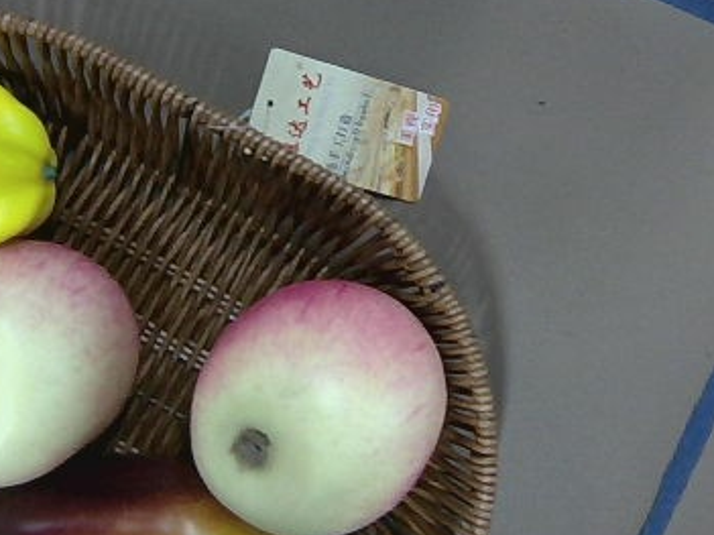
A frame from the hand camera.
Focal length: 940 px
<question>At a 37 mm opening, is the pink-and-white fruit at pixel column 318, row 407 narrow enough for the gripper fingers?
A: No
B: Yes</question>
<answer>A</answer>
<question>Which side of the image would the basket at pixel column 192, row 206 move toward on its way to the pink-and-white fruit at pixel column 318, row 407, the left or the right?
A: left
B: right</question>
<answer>B</answer>
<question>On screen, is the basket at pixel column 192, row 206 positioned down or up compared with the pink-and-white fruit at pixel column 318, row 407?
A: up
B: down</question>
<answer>A</answer>
